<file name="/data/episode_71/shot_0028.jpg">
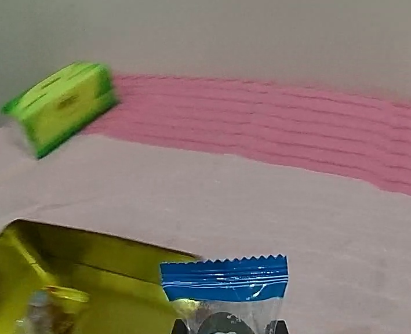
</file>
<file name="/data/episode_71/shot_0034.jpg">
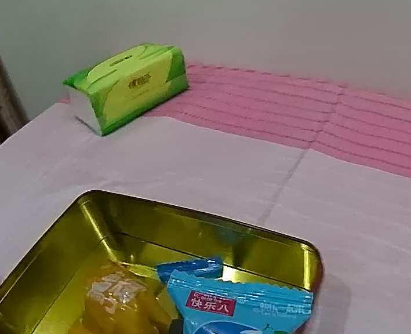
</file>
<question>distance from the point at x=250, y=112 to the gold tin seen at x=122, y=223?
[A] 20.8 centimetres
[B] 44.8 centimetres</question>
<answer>A</answer>
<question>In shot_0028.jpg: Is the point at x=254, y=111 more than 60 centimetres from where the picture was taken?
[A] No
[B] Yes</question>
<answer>A</answer>
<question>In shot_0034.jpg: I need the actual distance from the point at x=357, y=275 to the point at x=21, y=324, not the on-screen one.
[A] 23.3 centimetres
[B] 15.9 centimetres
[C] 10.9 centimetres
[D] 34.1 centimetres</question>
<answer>A</answer>
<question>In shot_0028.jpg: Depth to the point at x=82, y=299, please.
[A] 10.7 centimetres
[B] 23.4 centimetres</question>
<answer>B</answer>
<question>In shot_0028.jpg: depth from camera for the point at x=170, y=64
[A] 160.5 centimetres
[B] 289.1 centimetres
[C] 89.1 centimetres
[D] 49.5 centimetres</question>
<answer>D</answer>
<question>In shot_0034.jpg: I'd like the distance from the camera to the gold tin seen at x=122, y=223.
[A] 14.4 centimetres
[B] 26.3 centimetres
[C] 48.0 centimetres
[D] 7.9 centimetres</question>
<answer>B</answer>
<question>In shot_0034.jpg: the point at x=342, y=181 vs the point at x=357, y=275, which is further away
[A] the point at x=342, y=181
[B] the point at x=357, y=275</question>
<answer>A</answer>
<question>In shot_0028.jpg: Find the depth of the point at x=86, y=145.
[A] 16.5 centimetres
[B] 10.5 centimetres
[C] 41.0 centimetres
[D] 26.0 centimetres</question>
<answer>C</answer>
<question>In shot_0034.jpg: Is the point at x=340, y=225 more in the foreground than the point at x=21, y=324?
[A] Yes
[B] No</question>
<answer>B</answer>
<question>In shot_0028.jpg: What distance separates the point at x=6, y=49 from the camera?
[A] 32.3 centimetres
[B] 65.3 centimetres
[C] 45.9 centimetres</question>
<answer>B</answer>
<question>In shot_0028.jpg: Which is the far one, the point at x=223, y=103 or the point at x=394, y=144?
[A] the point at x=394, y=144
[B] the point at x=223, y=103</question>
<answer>B</answer>
